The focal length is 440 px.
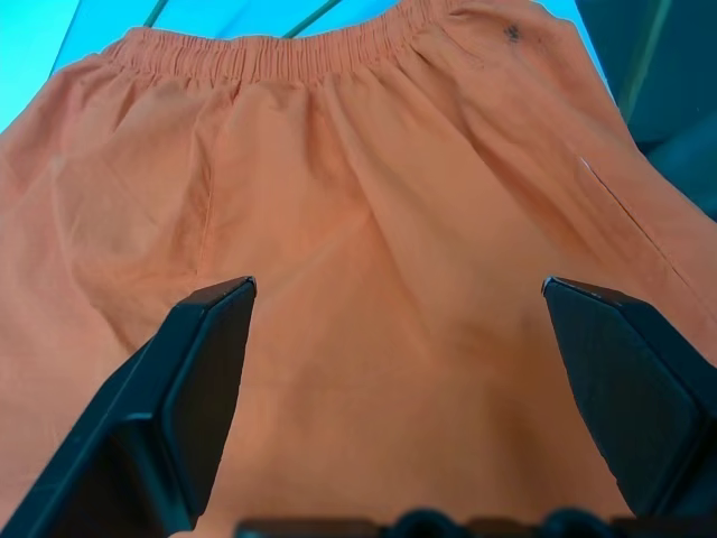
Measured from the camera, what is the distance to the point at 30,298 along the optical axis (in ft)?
0.59

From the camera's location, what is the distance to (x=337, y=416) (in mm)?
144

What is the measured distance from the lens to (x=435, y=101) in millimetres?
179

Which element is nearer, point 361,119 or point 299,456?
point 299,456

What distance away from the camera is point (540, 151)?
0.16 metres

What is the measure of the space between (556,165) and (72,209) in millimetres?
195

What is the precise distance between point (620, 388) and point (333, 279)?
3.82 inches

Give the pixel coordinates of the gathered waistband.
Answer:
(281,57)

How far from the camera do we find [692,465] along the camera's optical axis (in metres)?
0.06

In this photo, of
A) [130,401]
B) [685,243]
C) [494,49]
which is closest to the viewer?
[130,401]

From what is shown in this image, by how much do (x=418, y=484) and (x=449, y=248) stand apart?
0.07 meters

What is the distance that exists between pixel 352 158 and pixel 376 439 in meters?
0.10

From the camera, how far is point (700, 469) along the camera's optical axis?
6.2cm

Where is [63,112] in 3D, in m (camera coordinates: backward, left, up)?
(-0.221, 0.151, 0.080)

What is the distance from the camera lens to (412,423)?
0.14m

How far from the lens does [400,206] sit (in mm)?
160

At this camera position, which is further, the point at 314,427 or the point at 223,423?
the point at 314,427

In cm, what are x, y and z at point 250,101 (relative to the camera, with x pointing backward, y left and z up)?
(-20.4, 5.1, 7.9)
